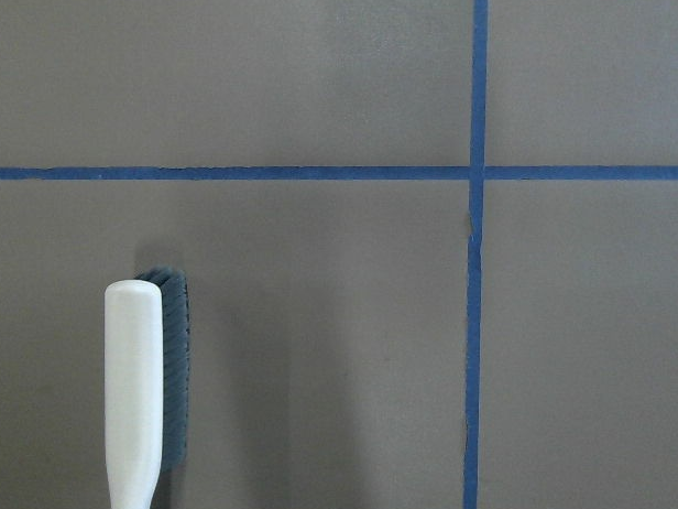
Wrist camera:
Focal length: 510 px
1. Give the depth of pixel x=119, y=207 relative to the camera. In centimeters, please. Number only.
39.7
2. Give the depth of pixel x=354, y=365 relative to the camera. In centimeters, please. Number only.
38.2
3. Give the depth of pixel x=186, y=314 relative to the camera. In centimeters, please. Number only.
39.2
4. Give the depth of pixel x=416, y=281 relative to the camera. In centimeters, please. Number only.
37.6
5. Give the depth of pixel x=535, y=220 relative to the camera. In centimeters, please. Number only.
36.7
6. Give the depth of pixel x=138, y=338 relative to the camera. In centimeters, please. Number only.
33.8
